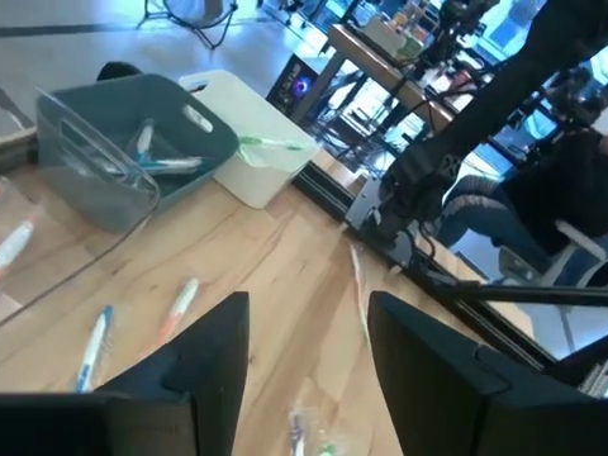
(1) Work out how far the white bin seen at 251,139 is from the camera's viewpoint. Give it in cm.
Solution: 60.1 cm
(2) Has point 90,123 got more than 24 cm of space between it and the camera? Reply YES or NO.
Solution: YES
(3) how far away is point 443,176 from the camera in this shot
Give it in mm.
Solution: 587 mm
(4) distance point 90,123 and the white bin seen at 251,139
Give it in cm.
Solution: 22.8 cm
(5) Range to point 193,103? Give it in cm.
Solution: 51.6 cm
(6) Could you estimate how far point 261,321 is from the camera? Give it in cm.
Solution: 43.8 cm
